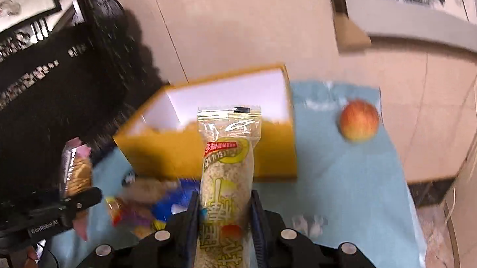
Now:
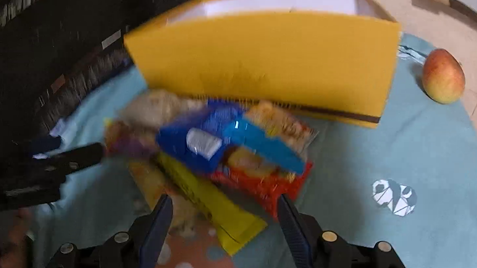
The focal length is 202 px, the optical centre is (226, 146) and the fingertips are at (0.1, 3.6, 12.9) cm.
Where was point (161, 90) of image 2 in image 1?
[148, 178]
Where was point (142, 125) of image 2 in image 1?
[137, 203]
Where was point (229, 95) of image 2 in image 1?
[194, 175]
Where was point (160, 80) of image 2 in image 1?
[143, 167]
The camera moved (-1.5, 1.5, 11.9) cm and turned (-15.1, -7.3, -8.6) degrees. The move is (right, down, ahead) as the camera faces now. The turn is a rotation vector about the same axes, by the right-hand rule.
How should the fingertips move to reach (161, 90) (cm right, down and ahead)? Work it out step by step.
Same point in image 1: (148, 178)
Lens distortion: too large to triangulate
Depth ≈ 22.6 cm
Right of the camera ≈ -7.7 cm
Down from the camera ≈ -6.6 cm
From the fingertips = (right, down, depth) − fingertips = (-7.7, -6.6, 22.6) − (0.1, 3.6, 12.9) = (-7.8, -10.2, 9.7) cm
Would the fingertips close on that exact spot? no
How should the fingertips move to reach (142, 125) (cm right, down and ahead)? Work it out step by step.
Same point in image 1: (137, 203)
Lens distortion: too large to triangulate
Depth ≈ 22.0 cm
Right of the camera ≈ -9.8 cm
Down from the camera ≈ -2.5 cm
From the fingertips = (right, down, depth) − fingertips = (-9.8, -2.5, 22.0) − (0.1, 3.6, 12.9) = (-9.9, -6.1, 9.1) cm
Would the fingertips close on that exact spot? no
